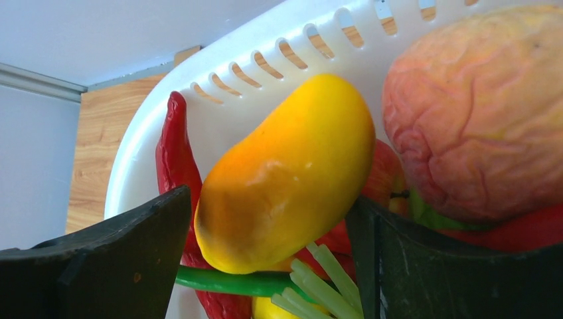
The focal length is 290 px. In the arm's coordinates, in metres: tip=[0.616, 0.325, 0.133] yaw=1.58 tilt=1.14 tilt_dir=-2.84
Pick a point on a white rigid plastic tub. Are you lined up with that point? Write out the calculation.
White rigid plastic tub: at (222, 122)
Spot straight below the gripper: (267, 192)
Gap right in the image ≈ -0.014 m
Gap up in the image ≈ 0.035 m
Image right, in the arm's axes = (cos(yaw), sin(yaw)) = (cos(1.58), sin(1.58)) = (-0.009, 1.000)
Image up, in the arm's axes = (-sin(yaw), cos(yaw)) = (-1.000, -0.009)
Move = gap right × image right + gap up × image up = -0.014 × (-0.009, 1.000) + 0.035 × (-1.000, -0.009) = (-0.035, -0.014) m
Target = tip + move = (0.616, 0.325) + (-0.035, -0.014) = (0.581, 0.311) m
Length of the move = √((-0.035)² + (-0.014)²) = 0.038 m
Lined up (within 0.02 m)? 0.038 ≥ 0.02, so no
